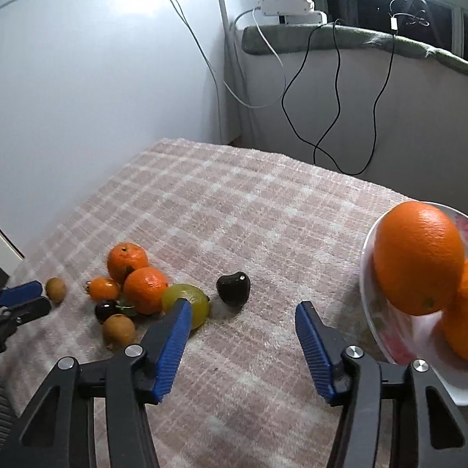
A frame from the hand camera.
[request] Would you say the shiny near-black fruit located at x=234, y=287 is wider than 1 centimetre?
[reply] Yes.
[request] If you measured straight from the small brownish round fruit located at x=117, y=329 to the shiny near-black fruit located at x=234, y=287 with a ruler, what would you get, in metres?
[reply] I get 0.093 metres.
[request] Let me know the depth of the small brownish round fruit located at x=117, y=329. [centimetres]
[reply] It's about 15.0 centimetres away.
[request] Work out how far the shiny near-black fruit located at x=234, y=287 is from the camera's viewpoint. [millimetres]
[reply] Roughly 169 millimetres.
